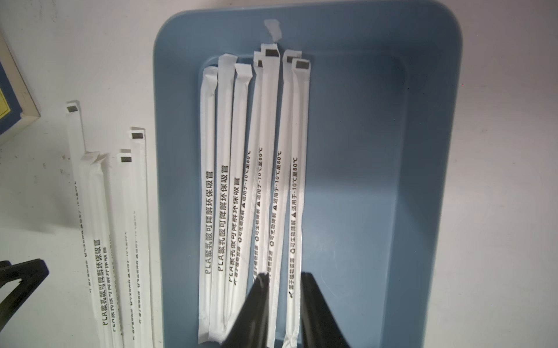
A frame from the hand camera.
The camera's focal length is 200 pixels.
* **the grey-blue storage box near (382, 50) left-right relation to gripper:** Right.
* **remaining fingertip advance to the grey-blue storage box near (382, 50):** 103 millimeters.
